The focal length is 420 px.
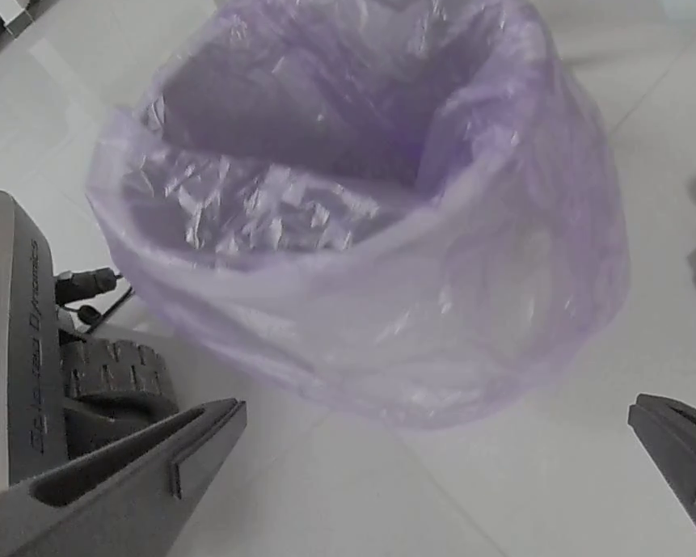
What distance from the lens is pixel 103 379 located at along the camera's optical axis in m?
0.324

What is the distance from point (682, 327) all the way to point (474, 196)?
28.3 cm

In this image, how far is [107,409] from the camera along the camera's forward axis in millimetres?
328

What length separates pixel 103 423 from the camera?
0.309 meters

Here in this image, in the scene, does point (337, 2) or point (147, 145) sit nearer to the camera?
point (147, 145)

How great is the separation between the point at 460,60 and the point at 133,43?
3.532 feet

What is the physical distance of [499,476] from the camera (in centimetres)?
29.2

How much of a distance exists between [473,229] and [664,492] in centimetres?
27.3

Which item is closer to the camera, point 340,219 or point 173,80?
point 340,219

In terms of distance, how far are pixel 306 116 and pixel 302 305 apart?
187 millimetres

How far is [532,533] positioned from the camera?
26.5cm

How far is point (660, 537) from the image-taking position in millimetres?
226

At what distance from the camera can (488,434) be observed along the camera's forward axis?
1.013 ft

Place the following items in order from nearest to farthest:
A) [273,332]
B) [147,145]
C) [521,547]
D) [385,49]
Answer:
[273,332] → [147,145] → [385,49] → [521,547]

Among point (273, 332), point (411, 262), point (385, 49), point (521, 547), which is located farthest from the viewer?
point (521, 547)

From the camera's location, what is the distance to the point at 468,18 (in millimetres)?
181

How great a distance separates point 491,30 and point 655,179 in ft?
0.946

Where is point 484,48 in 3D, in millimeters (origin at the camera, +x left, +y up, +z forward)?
(-63, 109, 172)

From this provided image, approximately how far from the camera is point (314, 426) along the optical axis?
14.30 inches

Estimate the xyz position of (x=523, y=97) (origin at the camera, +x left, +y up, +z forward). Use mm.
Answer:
(-63, 65, 133)

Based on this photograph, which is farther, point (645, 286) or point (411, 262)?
point (645, 286)

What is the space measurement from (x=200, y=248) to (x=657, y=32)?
0.612 meters

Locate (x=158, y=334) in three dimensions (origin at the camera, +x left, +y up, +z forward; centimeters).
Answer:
(21.4, -6.6, 46.9)
